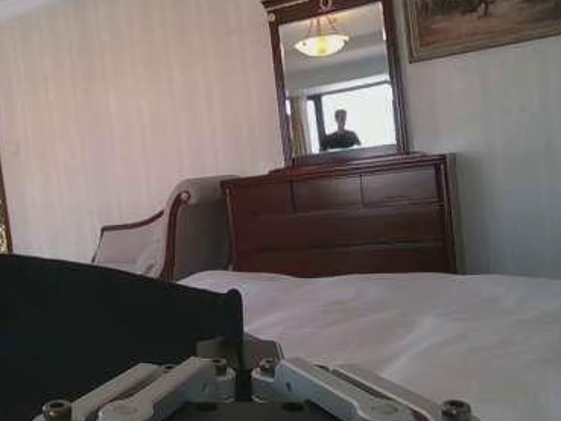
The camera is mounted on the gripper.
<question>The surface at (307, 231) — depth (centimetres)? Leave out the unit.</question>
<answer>310</answer>
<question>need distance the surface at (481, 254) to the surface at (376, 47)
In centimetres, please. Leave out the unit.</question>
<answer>124</answer>
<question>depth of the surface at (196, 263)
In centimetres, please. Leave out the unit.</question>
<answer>331</answer>
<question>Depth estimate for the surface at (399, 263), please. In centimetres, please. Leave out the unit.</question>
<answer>293</answer>
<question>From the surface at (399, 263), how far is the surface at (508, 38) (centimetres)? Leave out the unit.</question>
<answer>127</answer>
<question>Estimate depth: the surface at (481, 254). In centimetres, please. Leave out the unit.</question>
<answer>329</answer>
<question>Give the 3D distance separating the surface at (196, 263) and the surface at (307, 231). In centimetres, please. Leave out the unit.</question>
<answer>67</answer>
